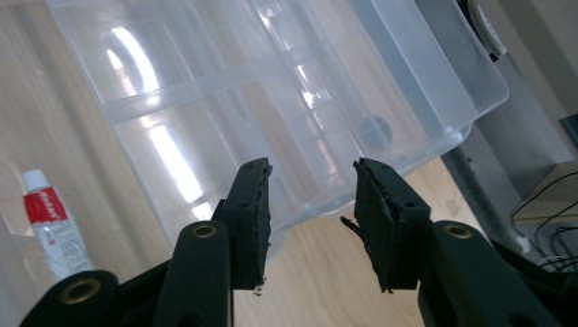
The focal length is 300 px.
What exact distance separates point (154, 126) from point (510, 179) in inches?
66.54

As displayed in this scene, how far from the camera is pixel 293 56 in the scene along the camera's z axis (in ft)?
1.169

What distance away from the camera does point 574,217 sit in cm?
119.3

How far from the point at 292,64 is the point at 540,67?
3.836ft

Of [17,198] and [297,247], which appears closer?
[17,198]

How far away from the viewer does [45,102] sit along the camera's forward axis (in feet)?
0.873

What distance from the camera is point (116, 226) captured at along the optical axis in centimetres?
26.2

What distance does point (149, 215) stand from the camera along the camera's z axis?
274 millimetres

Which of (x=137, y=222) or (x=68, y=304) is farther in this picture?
(x=137, y=222)

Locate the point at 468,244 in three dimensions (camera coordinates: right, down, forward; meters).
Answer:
(0.038, 0.017, 0.063)

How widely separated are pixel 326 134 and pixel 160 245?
208mm

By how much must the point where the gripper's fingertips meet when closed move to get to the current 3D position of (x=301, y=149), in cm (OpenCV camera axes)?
(0.6, -2.2, 22.5)

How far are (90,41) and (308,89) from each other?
9.12 inches

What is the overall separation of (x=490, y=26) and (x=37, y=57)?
185.3 centimetres

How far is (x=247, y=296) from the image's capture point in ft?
0.948

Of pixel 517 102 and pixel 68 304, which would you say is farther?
pixel 517 102

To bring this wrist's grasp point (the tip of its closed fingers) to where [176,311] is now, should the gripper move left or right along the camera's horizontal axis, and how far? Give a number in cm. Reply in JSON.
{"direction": "left", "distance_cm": 2.7}

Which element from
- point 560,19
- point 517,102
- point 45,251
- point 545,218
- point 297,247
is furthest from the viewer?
point 517,102

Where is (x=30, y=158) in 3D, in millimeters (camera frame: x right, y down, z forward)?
(-220, -4, 251)

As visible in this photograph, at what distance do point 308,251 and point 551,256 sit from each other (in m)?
1.716

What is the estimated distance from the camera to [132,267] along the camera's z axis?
0.259 metres

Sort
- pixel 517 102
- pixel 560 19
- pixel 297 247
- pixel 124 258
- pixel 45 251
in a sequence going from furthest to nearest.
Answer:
pixel 517 102, pixel 560 19, pixel 297 247, pixel 124 258, pixel 45 251

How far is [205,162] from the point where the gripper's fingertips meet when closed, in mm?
212

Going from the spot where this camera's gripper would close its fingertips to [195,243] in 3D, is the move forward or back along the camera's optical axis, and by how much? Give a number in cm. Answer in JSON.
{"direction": "back", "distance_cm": 4.7}

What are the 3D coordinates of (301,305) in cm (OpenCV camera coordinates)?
(1.4, 14.8, 30.6)

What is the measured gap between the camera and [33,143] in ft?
0.836

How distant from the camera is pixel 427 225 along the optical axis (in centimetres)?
7.0
